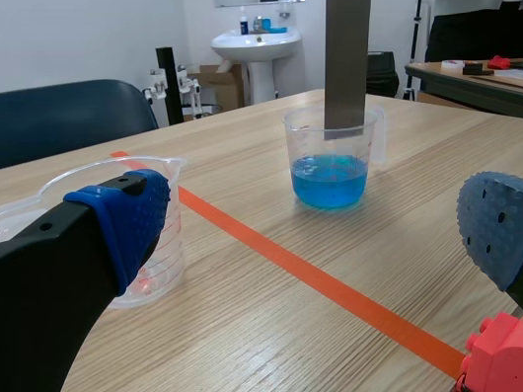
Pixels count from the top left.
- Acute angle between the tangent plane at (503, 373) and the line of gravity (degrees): 13
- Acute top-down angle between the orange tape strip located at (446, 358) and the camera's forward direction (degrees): 37
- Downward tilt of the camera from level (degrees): 27
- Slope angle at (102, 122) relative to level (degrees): 61
